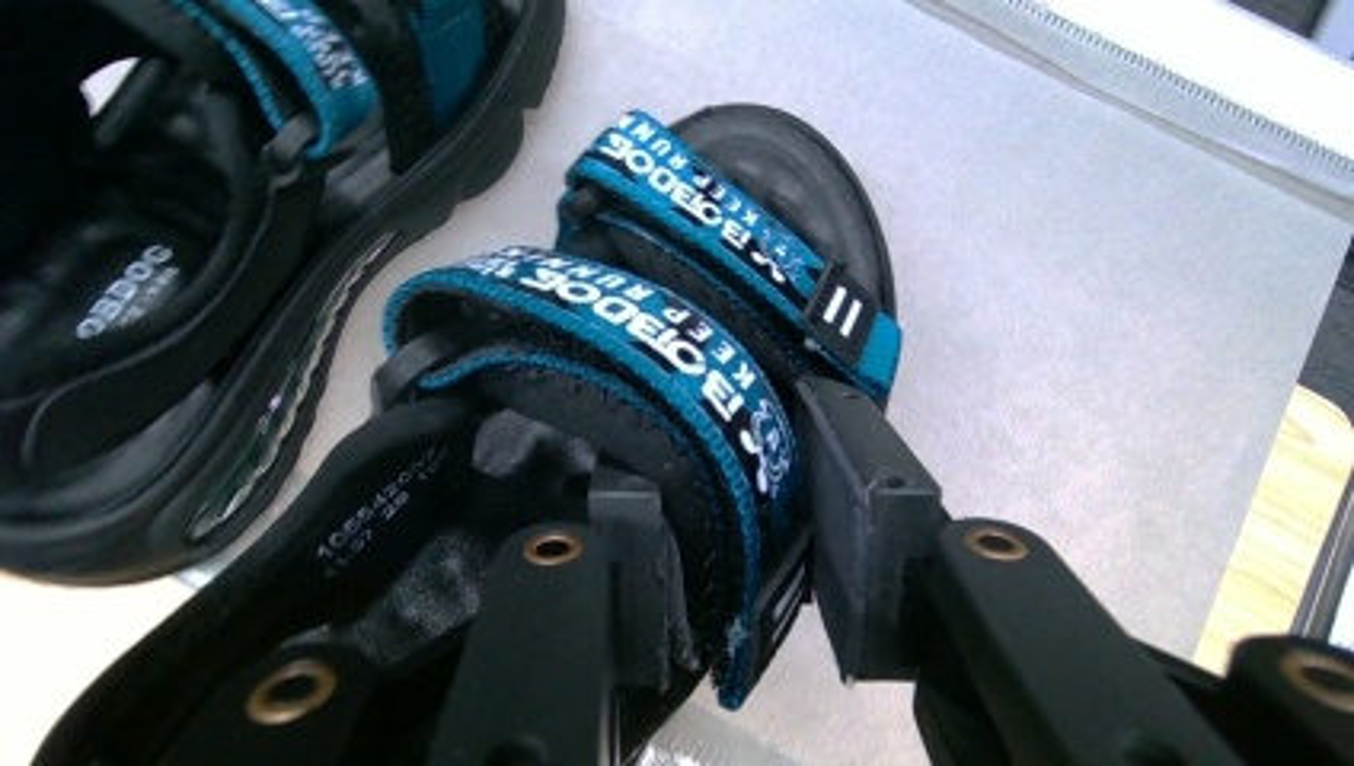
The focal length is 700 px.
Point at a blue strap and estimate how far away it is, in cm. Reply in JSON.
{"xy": [640, 167], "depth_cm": 10.3}
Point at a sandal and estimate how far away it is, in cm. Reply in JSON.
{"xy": [308, 119], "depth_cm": 12.6}
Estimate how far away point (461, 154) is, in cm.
16.3
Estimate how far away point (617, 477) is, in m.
0.08
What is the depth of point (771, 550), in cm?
8.8
